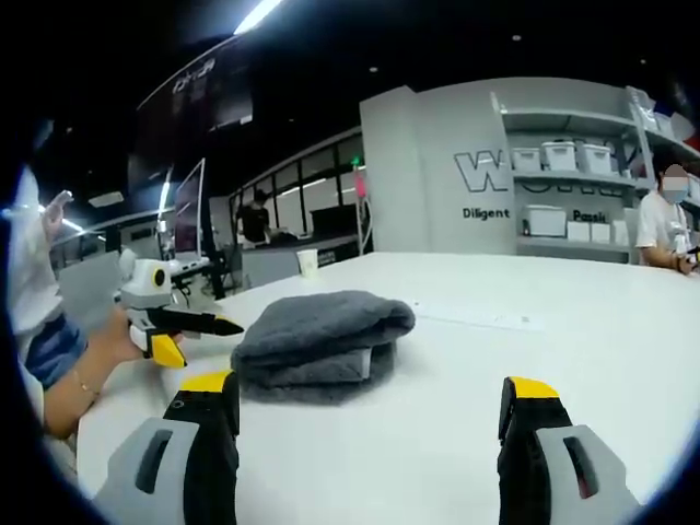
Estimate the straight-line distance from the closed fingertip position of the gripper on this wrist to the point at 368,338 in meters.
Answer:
0.101

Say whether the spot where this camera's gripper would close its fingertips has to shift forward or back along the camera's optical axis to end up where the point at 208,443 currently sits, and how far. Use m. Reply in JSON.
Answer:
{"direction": "back", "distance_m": 0.073}

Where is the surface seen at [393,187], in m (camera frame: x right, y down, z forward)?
(0.358, -1.004, 2.600)

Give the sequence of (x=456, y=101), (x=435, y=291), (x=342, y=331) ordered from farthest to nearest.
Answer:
(x=456, y=101), (x=435, y=291), (x=342, y=331)

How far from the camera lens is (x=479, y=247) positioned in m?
2.331

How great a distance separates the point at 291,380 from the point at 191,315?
0.615 feet

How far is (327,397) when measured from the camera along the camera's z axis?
20.8 cm

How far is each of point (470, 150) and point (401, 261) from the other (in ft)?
6.834

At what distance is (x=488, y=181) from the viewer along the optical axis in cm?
209.1

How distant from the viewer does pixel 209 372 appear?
0.244 m

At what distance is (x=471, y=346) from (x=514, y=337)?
0.069m

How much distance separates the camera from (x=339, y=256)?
2.733 m

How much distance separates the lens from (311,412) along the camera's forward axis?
0.612ft

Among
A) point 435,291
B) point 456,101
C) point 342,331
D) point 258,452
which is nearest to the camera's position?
point 258,452

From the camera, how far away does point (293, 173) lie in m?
4.235

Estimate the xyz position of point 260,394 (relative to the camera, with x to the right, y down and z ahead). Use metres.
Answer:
(-0.112, 0.134, 0.212)

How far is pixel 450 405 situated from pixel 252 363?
0.199m

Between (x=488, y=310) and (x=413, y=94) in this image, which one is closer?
(x=488, y=310)

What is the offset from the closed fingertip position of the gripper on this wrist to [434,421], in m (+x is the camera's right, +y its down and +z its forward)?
(0.050, 0.072, 0.034)

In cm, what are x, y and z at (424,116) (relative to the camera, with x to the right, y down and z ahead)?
(73.9, -186.3, 224.2)

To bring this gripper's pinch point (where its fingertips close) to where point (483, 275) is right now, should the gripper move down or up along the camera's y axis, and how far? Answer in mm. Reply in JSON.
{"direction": "up", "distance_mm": 48}

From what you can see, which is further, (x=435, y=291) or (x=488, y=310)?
(x=435, y=291)

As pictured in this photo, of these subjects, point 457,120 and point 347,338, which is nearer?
point 347,338

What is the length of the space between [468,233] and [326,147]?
286.8 centimetres

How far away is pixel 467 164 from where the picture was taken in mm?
2172

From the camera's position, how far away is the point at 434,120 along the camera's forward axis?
220.3cm

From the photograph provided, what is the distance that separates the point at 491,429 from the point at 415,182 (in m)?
2.639
